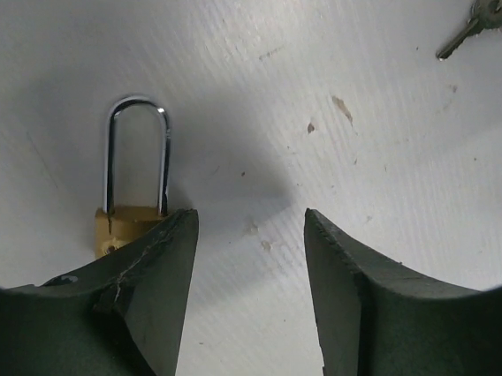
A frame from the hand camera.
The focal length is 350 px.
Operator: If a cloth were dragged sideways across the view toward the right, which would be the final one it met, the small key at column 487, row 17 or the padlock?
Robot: the small key
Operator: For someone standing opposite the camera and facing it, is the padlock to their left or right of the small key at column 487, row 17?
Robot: right
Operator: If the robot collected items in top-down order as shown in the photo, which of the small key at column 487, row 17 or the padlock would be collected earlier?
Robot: the small key
